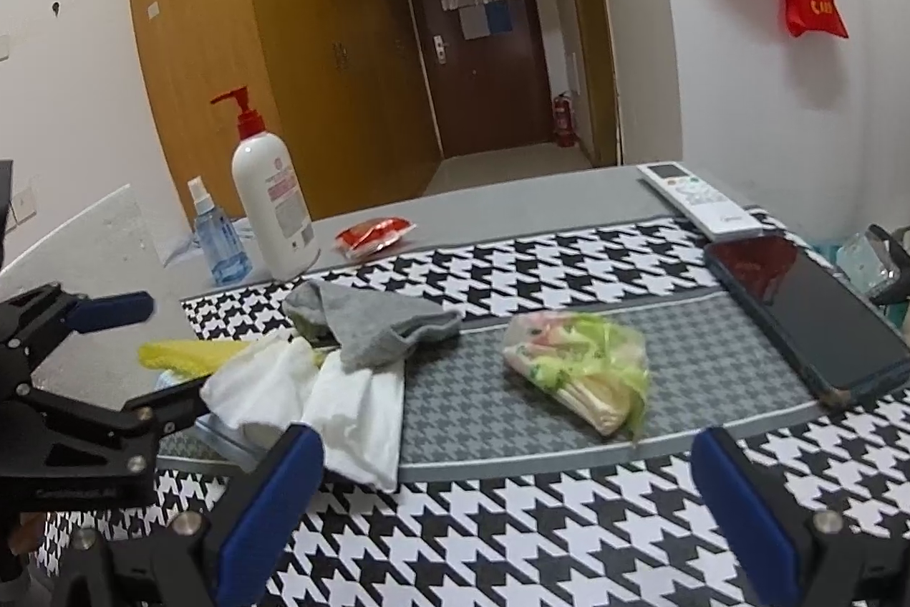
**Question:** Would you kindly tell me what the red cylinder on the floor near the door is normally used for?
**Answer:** Putting out fires

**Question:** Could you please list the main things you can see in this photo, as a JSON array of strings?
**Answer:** ["white pump bottle with a red top", "blue spray bottle", "red packet", "grey cloth", "white cloth", "yellow cloth", "green and pink plastic packet", "white remote control", "dark phone", "houndstooth table covering", "fire extinguisher", "door", "gripper"]

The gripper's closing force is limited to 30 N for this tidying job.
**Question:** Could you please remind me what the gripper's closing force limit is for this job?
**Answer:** The gripper's closing force is limited to 30 N.

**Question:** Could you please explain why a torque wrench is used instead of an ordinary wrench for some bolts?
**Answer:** A torque wrench lets you tighten a bolt to a specific torque, which helps avoid making it too loose or too tight.

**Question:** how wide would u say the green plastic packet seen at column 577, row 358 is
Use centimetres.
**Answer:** To fit around the green plastic packet seen at column 577, row 358, the fingers should spread 4.6 centimeters.

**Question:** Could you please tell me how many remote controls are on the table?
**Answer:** One remote control

